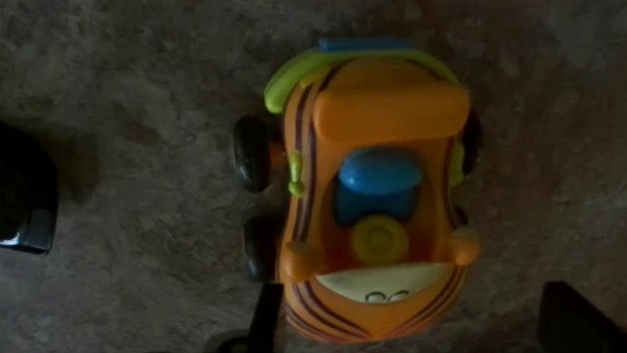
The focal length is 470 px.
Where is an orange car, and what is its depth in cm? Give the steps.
Location: (370, 248)
Opposite edges: (355, 41), (361, 341)
Size in pixels = √((361 - 355)² + (341 - 41)²) = 300 px
Physical size ≈ 10.7 cm
Depth = focal length · physical size / size in pixels = 470 · 10.7 / 300 = 16.8 cm
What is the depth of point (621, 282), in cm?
26.5
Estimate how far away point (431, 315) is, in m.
0.176
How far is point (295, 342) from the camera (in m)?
0.247
